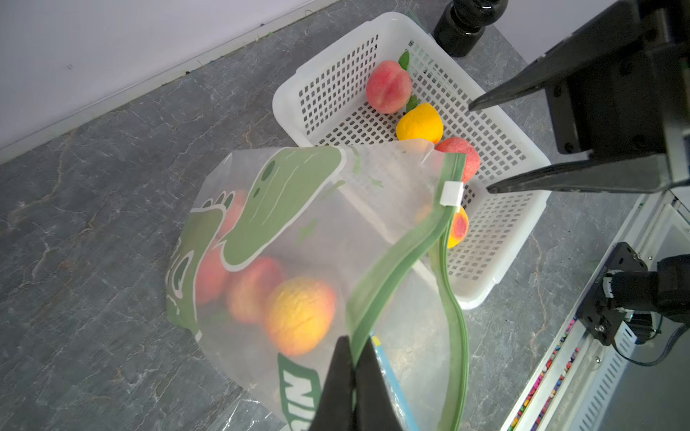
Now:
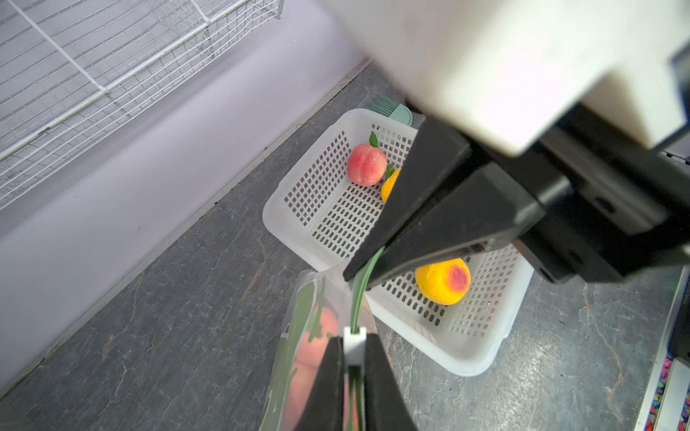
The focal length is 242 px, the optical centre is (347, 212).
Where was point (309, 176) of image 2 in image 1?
[329, 76]
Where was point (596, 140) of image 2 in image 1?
moved
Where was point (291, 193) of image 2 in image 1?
[307, 88]
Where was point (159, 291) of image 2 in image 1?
[100, 162]
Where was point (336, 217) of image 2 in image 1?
[342, 136]
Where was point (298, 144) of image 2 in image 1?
[308, 34]
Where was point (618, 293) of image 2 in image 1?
[559, 267]
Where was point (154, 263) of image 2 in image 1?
[92, 123]
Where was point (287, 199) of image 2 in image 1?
[301, 94]
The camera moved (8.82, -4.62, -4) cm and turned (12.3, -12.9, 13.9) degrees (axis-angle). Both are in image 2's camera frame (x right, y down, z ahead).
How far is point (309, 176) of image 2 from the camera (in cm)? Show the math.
In image 1: (329, 76)
Lens distortion: small, but non-square pixels can throw off triangulation
Estimated depth ≈ 41.5 cm
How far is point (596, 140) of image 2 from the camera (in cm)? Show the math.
In image 1: it moved, so can't triangulate
Estimated depth ≈ 6.5 cm
